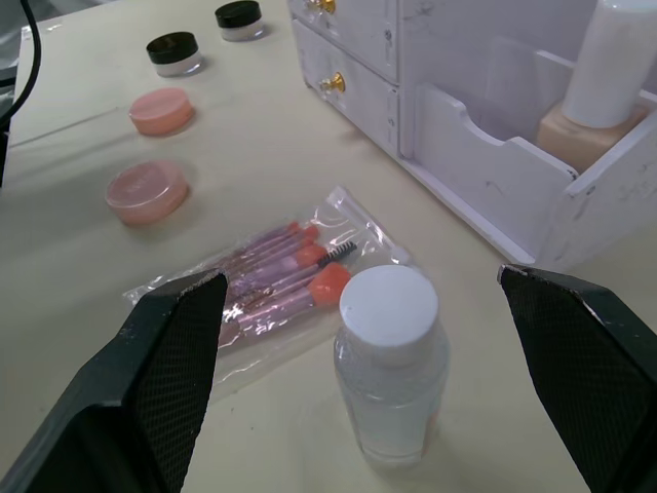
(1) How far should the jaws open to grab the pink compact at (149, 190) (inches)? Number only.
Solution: 2
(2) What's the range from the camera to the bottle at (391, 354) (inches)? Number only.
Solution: 4
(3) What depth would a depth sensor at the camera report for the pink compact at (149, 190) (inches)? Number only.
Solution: 11
